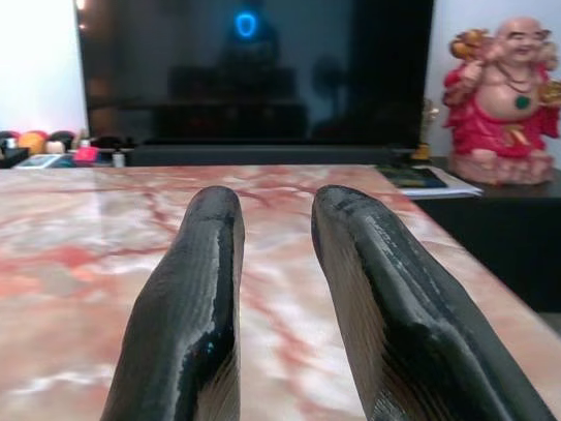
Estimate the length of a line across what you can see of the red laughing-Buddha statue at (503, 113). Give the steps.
True size ≈ 43.8 cm
Edge pixels: (503, 24), (503, 182)
Size in the image = 182 − 24 = 158 px
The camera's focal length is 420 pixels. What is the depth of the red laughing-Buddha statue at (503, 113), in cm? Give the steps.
Depth = focal length × true size ÷ size in the image = 420 × 43.8 ÷ 158 = 116.4 cm
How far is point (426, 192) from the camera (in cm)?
100.0
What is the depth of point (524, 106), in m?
1.12
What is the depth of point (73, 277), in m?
0.39
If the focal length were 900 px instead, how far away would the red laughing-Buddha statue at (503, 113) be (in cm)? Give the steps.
Depth = focal length × true size ÷ size in the image = 900 × 43.8 ÷ 158 = 249.5 cm
